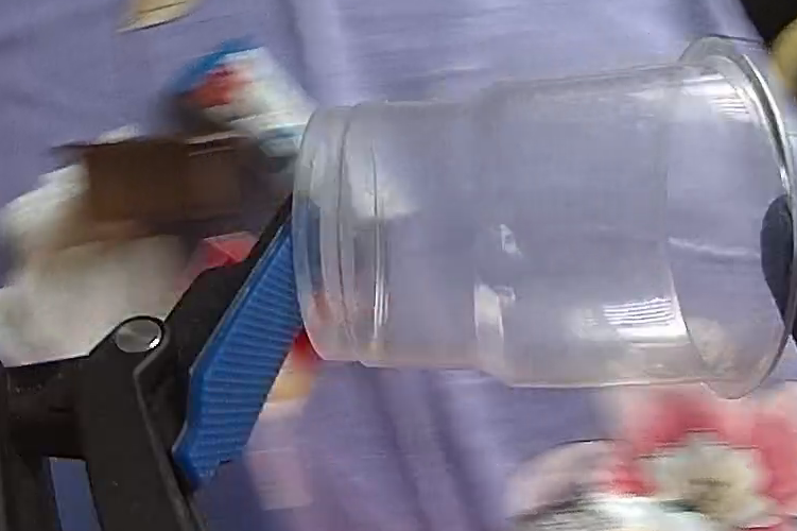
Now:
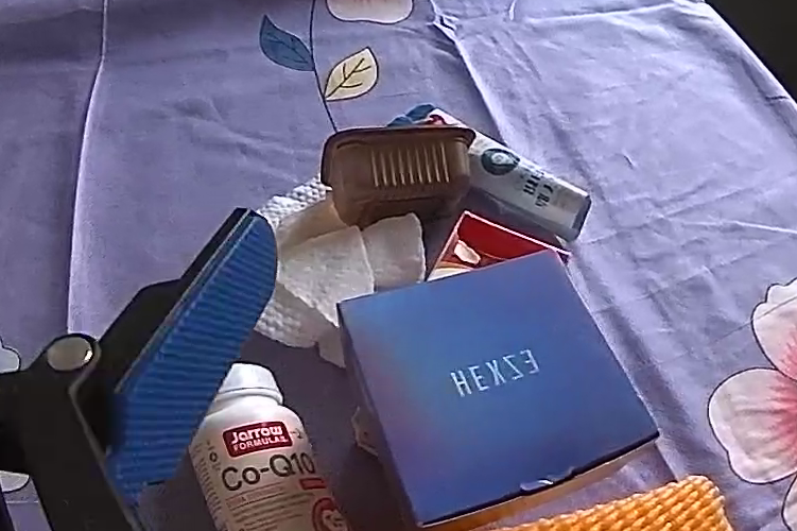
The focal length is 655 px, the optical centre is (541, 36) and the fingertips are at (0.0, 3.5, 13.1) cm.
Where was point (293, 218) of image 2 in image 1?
[60, 213]
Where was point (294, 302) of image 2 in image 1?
[43, 333]
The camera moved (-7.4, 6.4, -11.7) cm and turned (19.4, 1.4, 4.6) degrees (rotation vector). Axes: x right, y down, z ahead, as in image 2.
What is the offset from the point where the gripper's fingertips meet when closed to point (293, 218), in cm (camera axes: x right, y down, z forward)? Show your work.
Match in image 1: (60, 213)
Lens distortion: too large to triangulate
Estimated depth ≈ 28.1 cm
Right of the camera ≈ -11.6 cm
Down from the camera ≈ 8.5 cm
Offset = (right, down, depth) − fingertips = (-11.6, 8.5, 28.1) − (0.0, 3.5, 13.1) = (-11.6, 5.0, 15.0) cm
Between the fingers? no
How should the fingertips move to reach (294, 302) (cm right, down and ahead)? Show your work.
Match in image 1: (43, 333)
Lens distortion: too large to triangulate
Estimated depth ≈ 22.8 cm
Right of the camera ≈ -9.7 cm
Down from the camera ≈ 10.4 cm
Offset = (right, down, depth) − fingertips = (-9.7, 10.4, 22.8) − (0.0, 3.5, 13.1) = (-9.7, 6.9, 9.7) cm
Between the fingers? no
